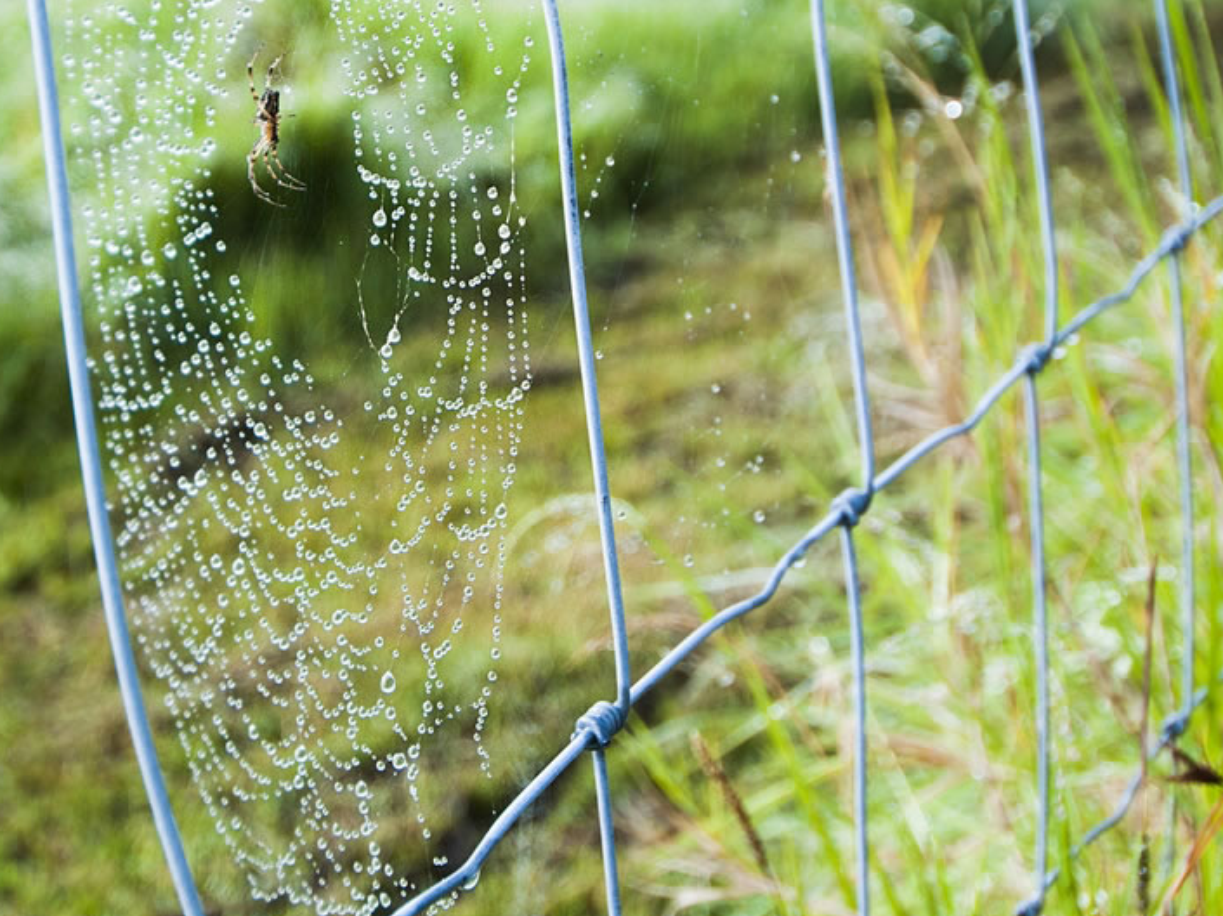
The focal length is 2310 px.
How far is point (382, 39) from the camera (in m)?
0.473
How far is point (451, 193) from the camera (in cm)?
47.4
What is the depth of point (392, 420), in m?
0.480
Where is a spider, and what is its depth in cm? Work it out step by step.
Location: (268, 134)
Endpoints: (257, 51), (274, 205)
Apparent span = √((274 − 257)² + (205 − 51)²) = 155 px
True span ≈ 3.1 cm
Distance from the camera = focal length × true span / apparent span = 2310 × 3.1 / 155 = 46.2 cm
